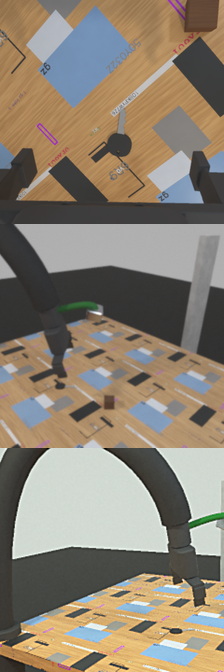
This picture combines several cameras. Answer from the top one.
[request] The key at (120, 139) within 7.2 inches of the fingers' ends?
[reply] Yes
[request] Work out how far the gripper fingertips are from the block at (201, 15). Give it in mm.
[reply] Around 140 millimeters, I'd say.
